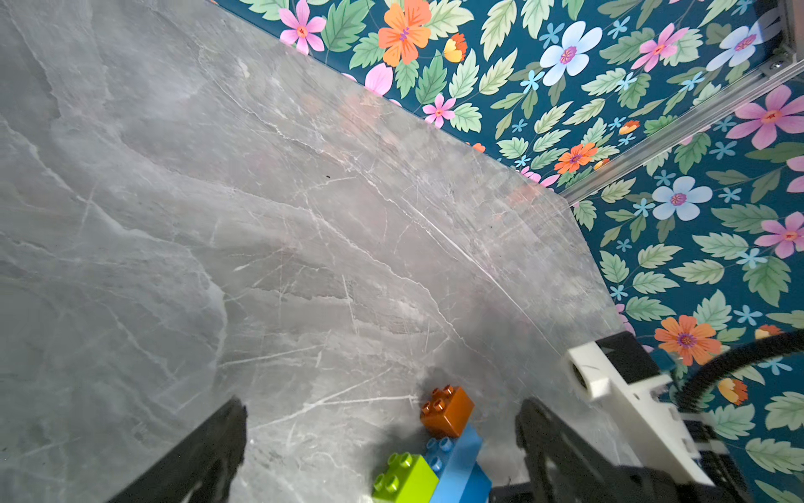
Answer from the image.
Operator: Is the lime brick at (404, 478) sitting left or right of the fingertips?
Robot: Pretty sure it's right.
Operator: Approach-axis distance from fingertips to the lime brick at (404, 478), please. I need it in metres.
Robot: Around 0.038 m to go.
Operator: Tell me whether the orange brick at (447, 409) is left or right of the end effector.
Robot: For the orange brick at (447, 409), it's right.
Operator: Ignoring left-right and up-down, how far ahead of the fingers along the tool axis is the orange brick at (447, 409)? I need it in metres.
Robot: I'd say 0.080 m.
